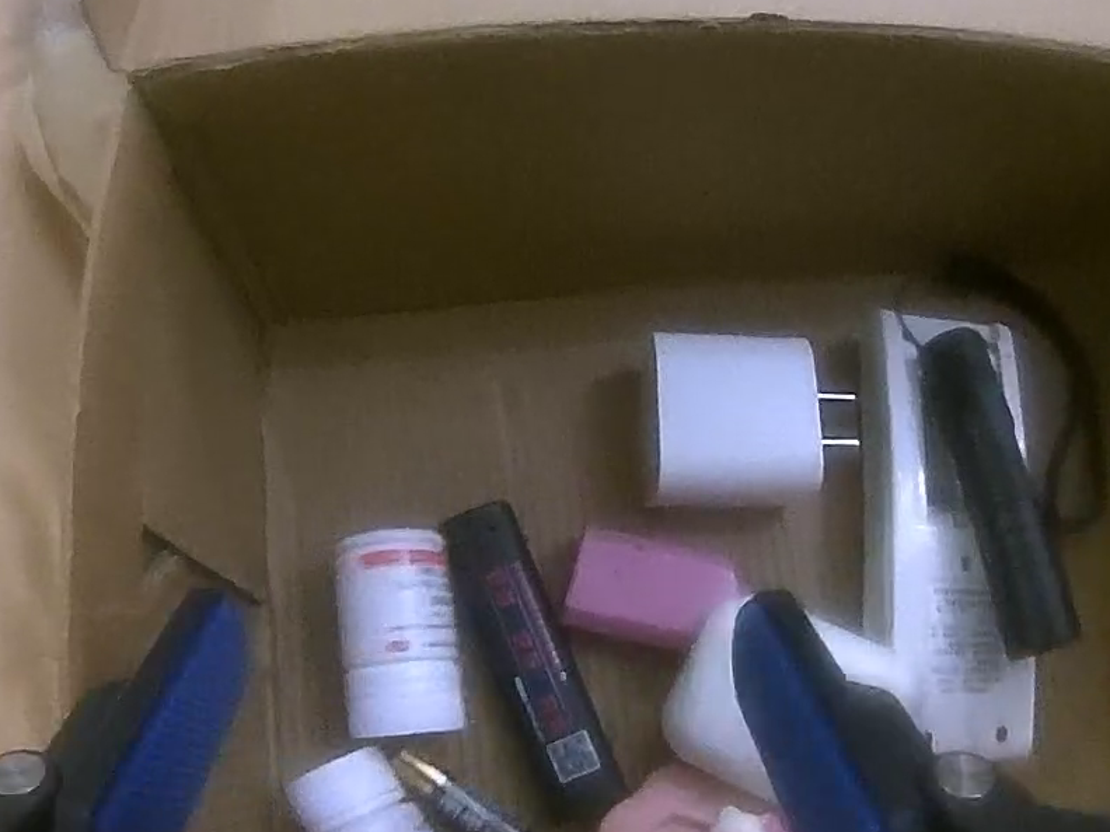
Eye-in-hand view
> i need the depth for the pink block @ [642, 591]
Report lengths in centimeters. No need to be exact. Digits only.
20
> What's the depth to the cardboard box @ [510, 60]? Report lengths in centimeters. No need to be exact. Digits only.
16
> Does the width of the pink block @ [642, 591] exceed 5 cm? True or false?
false
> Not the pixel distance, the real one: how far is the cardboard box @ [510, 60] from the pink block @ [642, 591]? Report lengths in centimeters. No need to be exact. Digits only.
12
